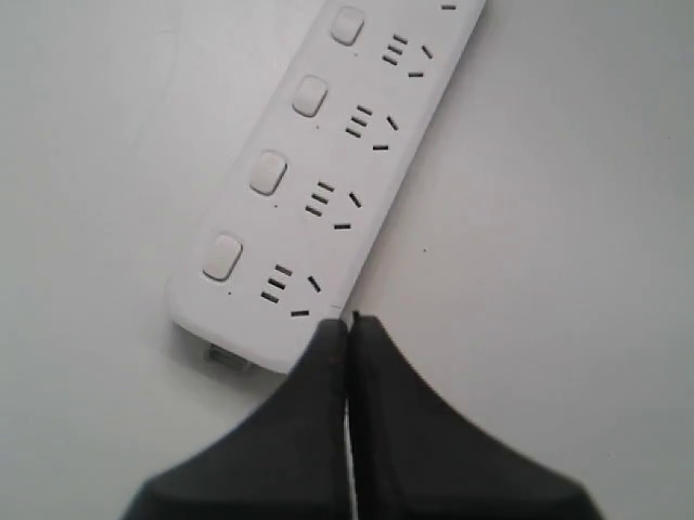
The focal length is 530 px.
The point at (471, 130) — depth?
28.5 cm.
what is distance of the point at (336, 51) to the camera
25.3 cm.
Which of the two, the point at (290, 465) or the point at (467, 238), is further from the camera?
The point at (467, 238).
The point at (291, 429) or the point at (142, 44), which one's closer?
The point at (291, 429).
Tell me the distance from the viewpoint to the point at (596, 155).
29.2 cm.
